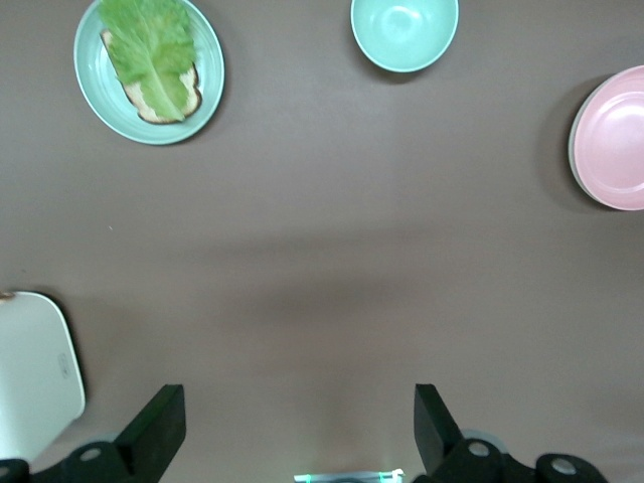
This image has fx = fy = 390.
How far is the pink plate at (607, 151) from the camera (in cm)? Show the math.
Real span ≈ 17.2 cm
Edges: (607, 81), (607, 204)
Span in the image = 204 - 81 = 123 px
Distance from the camera = focal length * real span / span in the image = 390 * 17.2 / 123 = 54.5 cm
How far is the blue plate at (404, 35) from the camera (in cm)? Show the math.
Real span ≈ 12.2 cm
Edges: (355, 36), (453, 36)
Span in the image = 453 - 355 = 98 px
Distance from the camera = focal length * real span / span in the image = 390 * 12.2 / 98 = 48.6 cm
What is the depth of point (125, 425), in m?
0.673
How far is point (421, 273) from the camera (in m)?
0.612
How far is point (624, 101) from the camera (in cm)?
54.5
